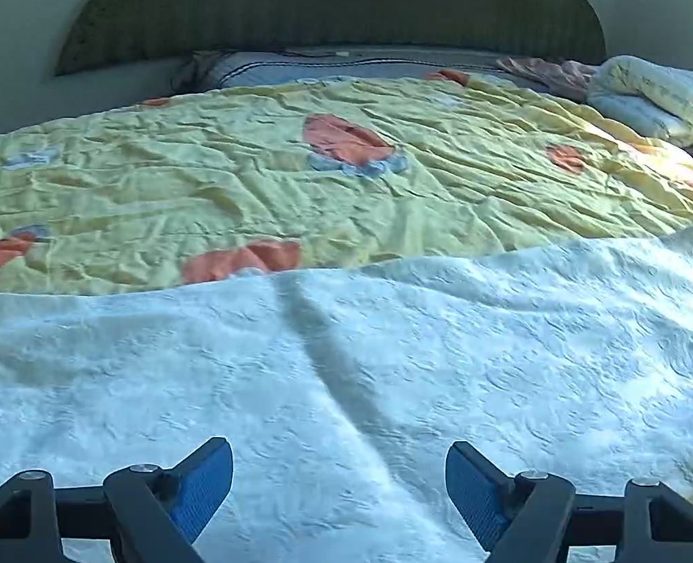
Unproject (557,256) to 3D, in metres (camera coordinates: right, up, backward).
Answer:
(0.140, 0.019, -0.320)

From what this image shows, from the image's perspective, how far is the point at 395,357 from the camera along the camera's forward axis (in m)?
0.240

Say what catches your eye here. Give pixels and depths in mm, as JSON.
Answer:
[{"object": "yellow bedspread", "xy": [217, 169], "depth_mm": 438}]

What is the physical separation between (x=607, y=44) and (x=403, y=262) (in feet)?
7.554

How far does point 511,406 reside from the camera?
21.5 centimetres

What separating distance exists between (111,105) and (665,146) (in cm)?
134.8

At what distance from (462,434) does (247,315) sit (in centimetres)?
11.9

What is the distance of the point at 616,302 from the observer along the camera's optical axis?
28.8 cm

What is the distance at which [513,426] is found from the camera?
204 mm

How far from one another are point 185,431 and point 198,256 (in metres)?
0.152

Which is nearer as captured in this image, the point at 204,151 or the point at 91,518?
the point at 91,518

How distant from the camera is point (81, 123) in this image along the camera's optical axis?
0.609 metres

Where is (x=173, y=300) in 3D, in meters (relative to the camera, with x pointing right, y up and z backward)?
(-0.088, -0.009, -0.249)

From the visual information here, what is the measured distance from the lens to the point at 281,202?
1.292ft

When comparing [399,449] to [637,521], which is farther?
[399,449]

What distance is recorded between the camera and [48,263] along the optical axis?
30.6 centimetres

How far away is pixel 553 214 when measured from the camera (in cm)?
40.5

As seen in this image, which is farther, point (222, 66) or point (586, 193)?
point (222, 66)
